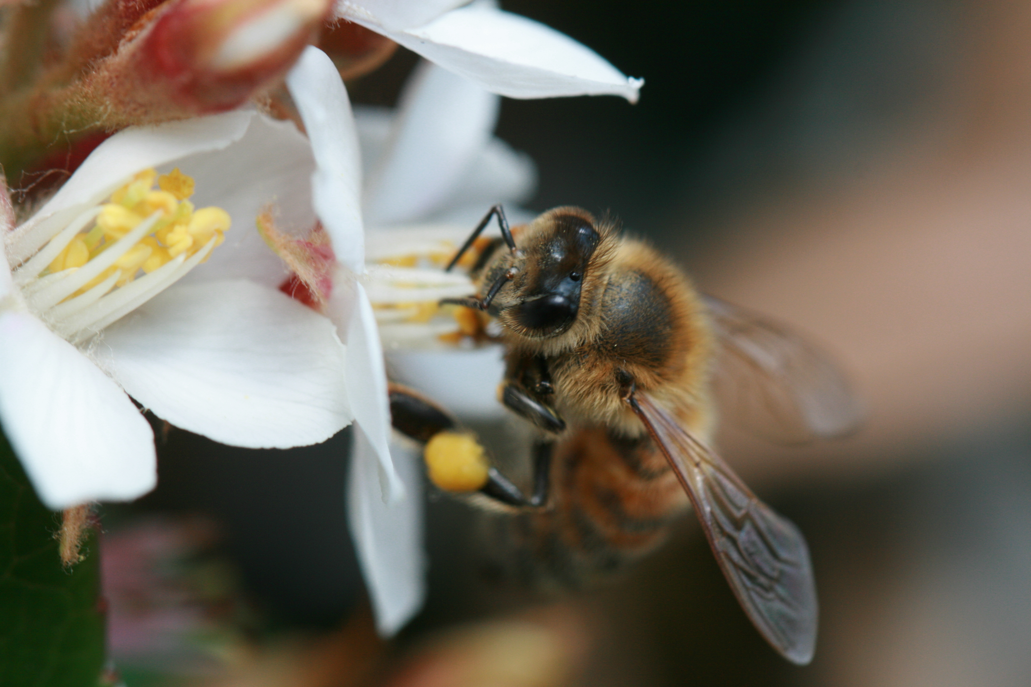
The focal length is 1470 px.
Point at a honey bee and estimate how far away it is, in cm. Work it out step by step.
Pixel: (635, 412)
Opposite edges: (462, 247), (817, 606)
Span in the image = sqrt((817 - 462)^2 + (606 - 247)^2) = 505 px
Actual span ≈ 1.7 cm
Depth = focal length * actual span / span in the image = 1470 * 1.7 / 505 = 4.9 cm
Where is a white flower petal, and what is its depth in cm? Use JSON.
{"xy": [232, 364], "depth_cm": 4.1}
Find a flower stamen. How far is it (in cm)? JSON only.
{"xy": [119, 253], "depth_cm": 4.0}
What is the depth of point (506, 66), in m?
0.042
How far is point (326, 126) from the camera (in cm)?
3.9
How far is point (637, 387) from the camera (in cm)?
4.9
